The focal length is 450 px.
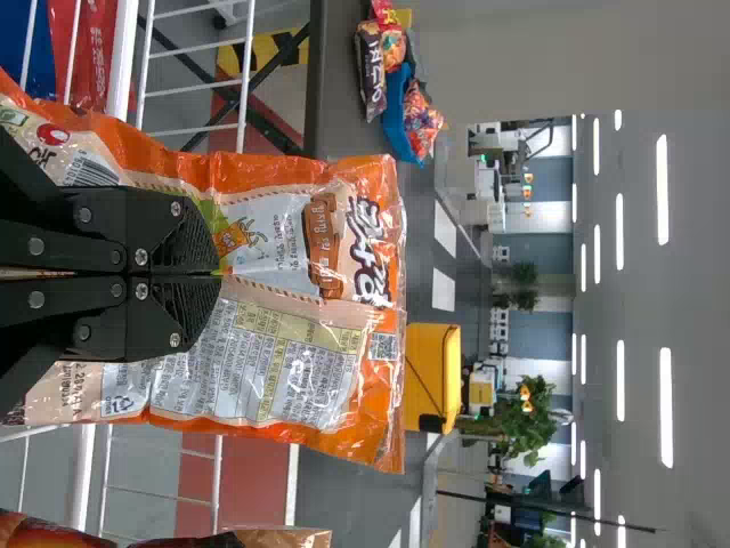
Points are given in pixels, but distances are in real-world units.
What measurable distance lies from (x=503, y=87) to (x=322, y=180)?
1.861 meters

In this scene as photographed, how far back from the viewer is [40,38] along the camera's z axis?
27.1 centimetres

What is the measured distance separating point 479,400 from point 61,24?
6.927m

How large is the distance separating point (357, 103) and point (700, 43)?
1.230 m

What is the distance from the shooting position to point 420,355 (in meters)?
3.152

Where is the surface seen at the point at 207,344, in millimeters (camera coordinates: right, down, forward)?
(-65, 29, 179)

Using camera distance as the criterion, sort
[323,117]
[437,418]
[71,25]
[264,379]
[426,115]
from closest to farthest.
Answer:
[264,379], [71,25], [323,117], [426,115], [437,418]

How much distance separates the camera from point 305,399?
0.615ft

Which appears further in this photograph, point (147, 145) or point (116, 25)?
point (116, 25)

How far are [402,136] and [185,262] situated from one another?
4.380 ft

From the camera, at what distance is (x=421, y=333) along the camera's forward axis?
125.66 inches

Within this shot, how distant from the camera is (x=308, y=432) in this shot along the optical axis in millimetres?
190

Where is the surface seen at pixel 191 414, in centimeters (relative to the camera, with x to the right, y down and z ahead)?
(-7.2, 5.8, 17.9)

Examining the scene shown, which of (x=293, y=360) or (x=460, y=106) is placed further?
(x=460, y=106)

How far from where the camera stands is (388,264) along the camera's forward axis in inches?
8.24

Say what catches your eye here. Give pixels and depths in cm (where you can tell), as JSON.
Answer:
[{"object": "leafy plant", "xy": [518, 416]}, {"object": "yellow bin", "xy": [432, 371], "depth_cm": 310.8}]

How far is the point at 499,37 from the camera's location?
1.571 m

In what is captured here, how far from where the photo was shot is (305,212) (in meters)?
0.193
